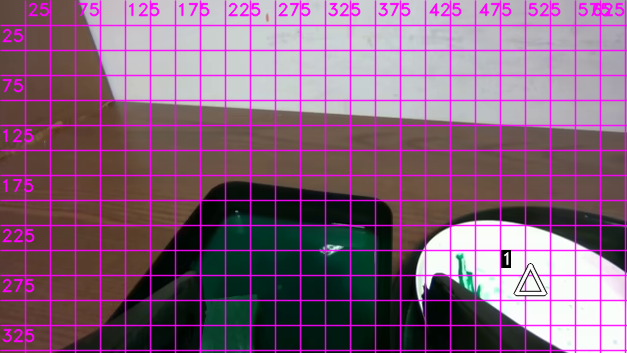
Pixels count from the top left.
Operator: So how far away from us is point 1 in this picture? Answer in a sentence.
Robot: Measured from the camera, point 1 is 28.1 cm away.
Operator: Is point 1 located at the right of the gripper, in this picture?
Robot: Yes.
